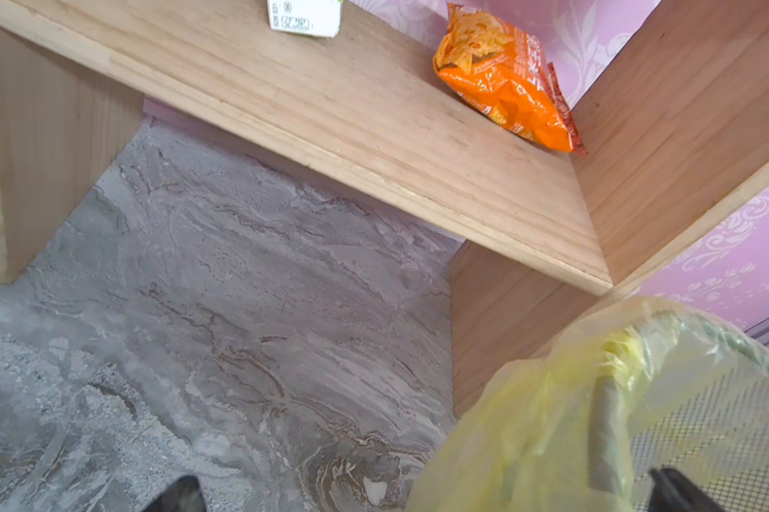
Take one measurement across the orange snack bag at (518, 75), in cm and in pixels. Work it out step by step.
Actual size ≈ 8.2 cm
Endpoints: (494, 122), (537, 39)
Apparent size = √((537 - 494)² + (122 - 39)²) = 93 px
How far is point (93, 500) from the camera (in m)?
0.277
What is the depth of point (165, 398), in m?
0.331
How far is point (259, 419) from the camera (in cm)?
35.5
